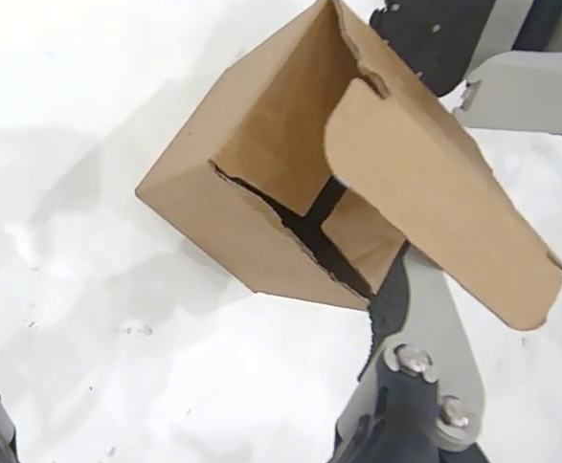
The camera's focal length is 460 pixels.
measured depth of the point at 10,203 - 0.169 metres
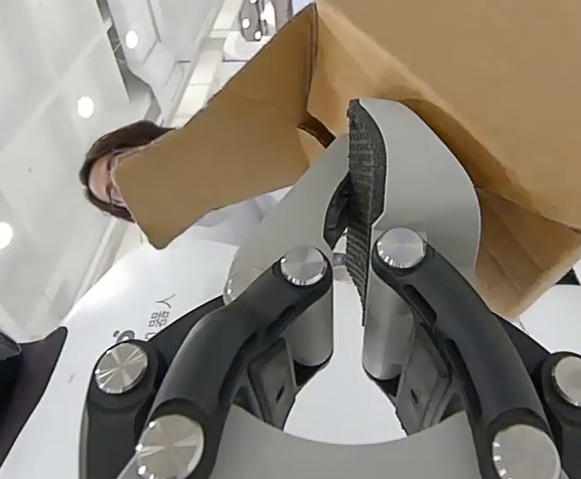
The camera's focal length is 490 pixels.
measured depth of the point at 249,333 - 0.084 metres
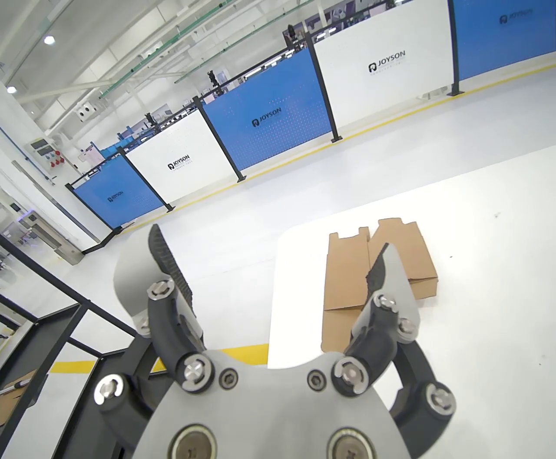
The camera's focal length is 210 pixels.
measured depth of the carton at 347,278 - 0.329 metres
